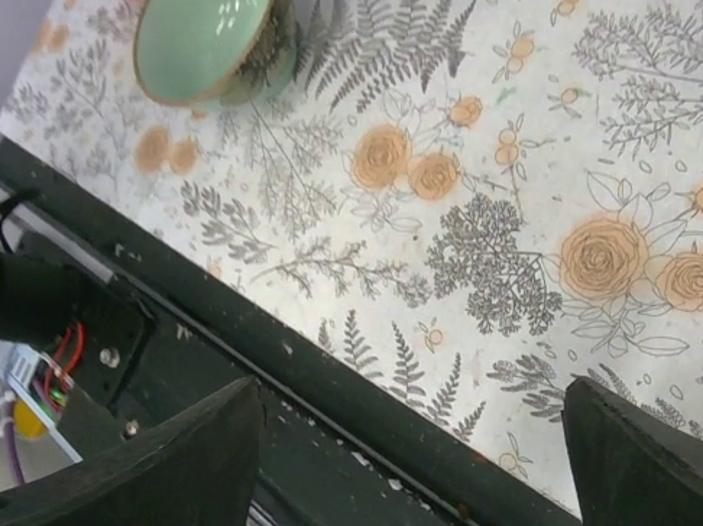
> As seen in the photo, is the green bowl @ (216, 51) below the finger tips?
No
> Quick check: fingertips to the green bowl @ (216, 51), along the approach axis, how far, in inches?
Around 12.5 inches
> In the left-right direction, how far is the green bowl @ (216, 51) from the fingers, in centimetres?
Left: 13.2 centimetres
